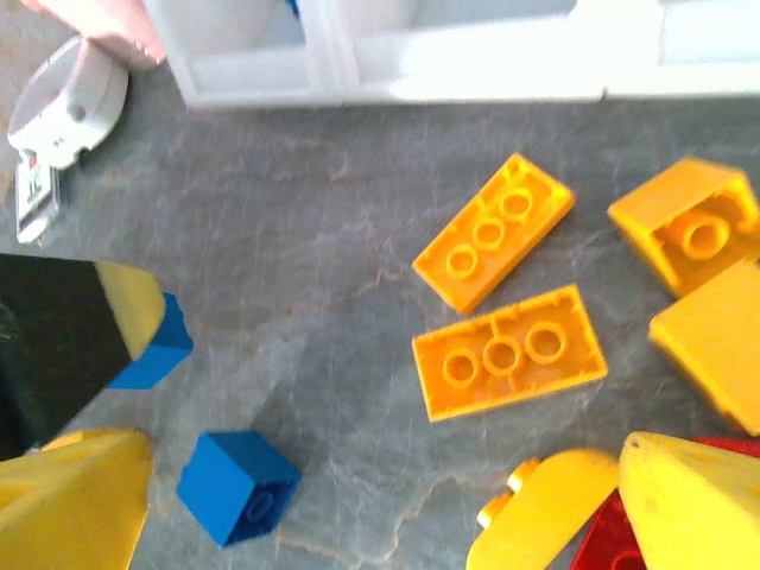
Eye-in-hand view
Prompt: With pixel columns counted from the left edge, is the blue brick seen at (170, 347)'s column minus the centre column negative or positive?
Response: negative

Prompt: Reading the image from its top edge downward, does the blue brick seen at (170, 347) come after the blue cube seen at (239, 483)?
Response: no

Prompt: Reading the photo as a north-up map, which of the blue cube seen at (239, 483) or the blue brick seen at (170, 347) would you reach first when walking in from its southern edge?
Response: the blue cube

